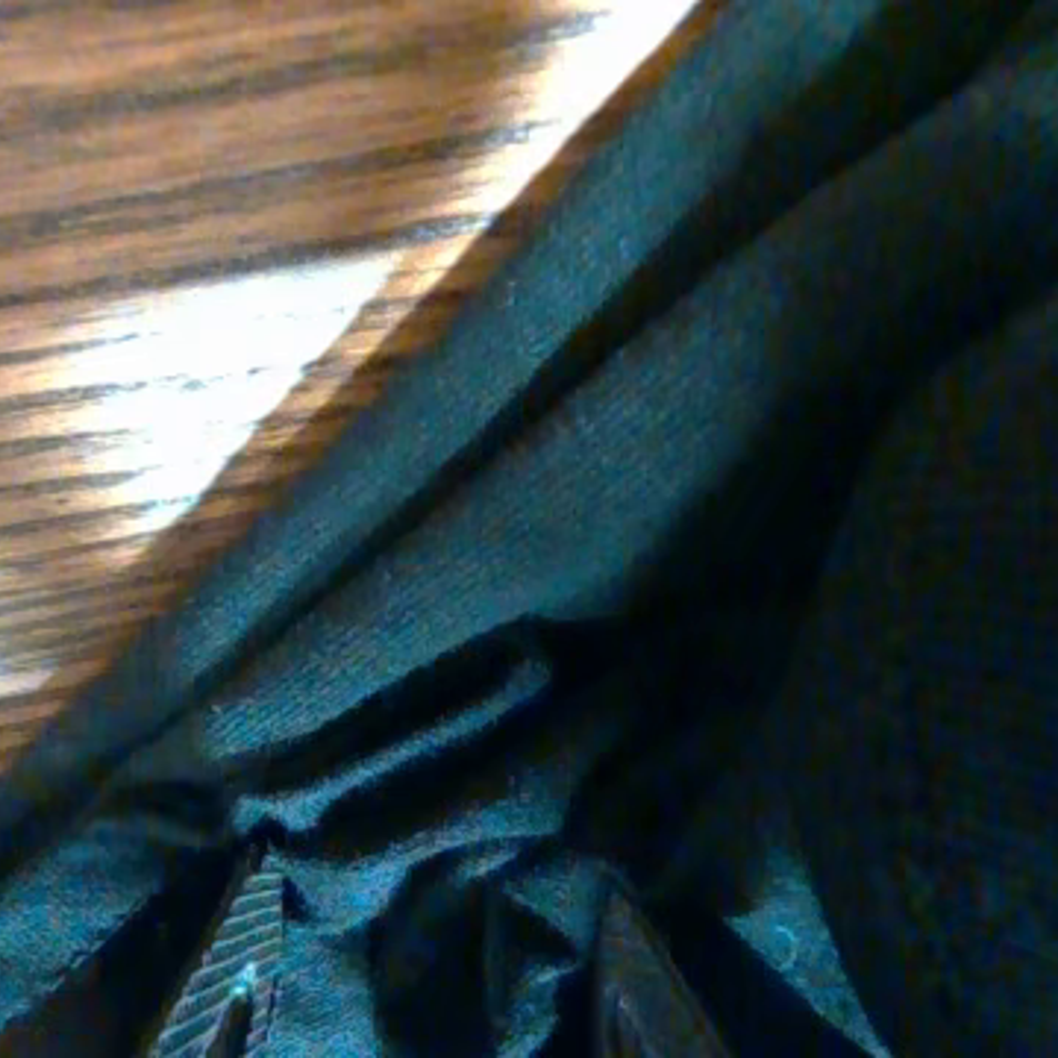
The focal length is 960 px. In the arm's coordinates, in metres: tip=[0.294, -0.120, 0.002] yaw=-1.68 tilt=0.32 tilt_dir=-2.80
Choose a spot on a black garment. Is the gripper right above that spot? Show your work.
Black garment: pixel (797, 615)
Going straight down, the gripper lands at: (428, 869)
Offset right in the picture ~ 0.032 m
Offset up in the picture ~ 0.030 m
Picture right, in the arm's axes = (cos(yaw), sin(yaw)) = (cos(-1.68), sin(-1.68)) = (-0.109, -0.994)
Picture up, in the arm's axes = (-sin(yaw), cos(yaw)) = (0.994, -0.109)
Move = offset right * picture right + offset up * picture up = 0.032 * (-0.109, -0.994) + 0.030 * (0.994, -0.109) = (0.026, -0.035) m
New position = tip + move = (0.294, -0.120) + (0.026, -0.035) = (0.320, -0.155) m
Distance to move = sqrt(0.026**2 + (-0.035)**2) = 0.044 m
Lined up (within 0.02 m)? 0.044 >= 0.02, so no
